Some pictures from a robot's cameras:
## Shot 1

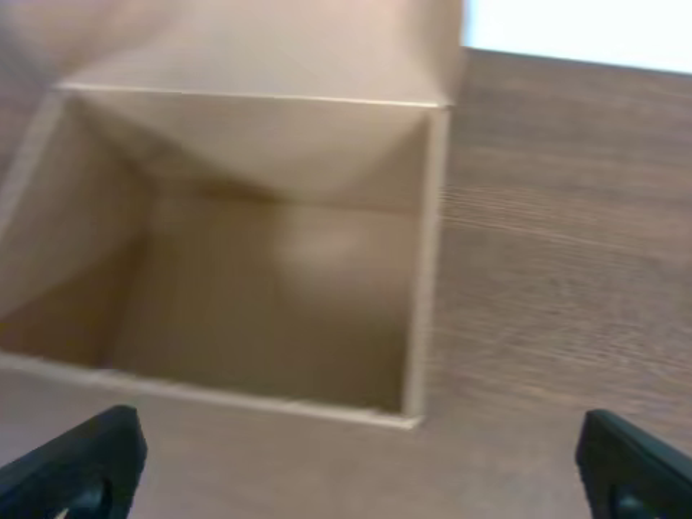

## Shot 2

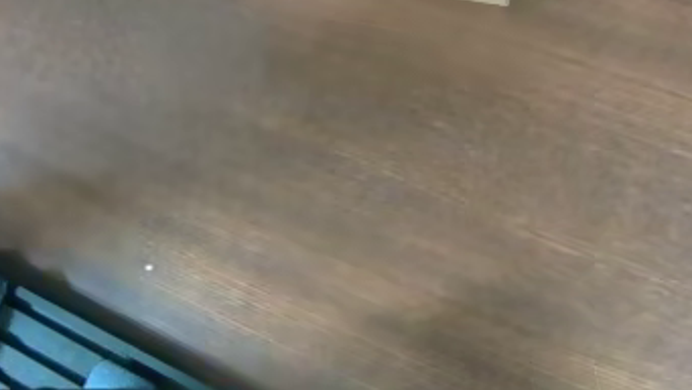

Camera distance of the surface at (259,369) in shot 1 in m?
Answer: 0.274
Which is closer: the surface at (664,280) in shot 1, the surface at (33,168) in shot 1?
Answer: surface at (33,168) in shot 1
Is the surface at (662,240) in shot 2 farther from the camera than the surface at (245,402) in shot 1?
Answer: Yes.
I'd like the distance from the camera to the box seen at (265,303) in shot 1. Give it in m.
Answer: 0.288
